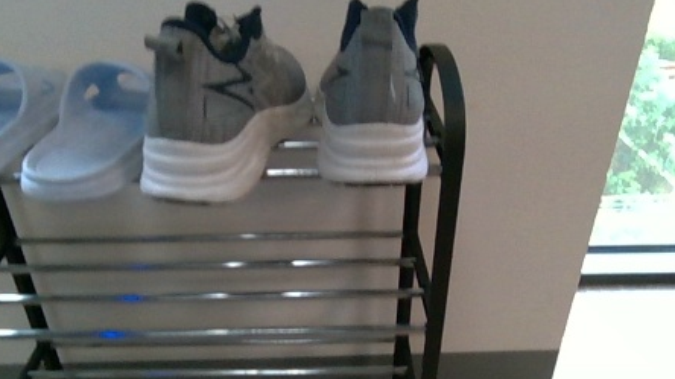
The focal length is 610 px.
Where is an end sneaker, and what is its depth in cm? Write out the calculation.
Position in the image: (230, 98)
Endpoints: (224, 199), (231, 24)
Size in the image = sqrt((231 - 224)**2 + (199 - 24)**2) = 175 px
True size ~ 12.0 cm
Depth = focal length * true size / size in the image = 610 * 12.0 / 175 = 41.8 cm
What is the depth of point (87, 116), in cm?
47.8
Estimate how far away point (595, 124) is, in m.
0.64
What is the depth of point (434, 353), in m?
0.56
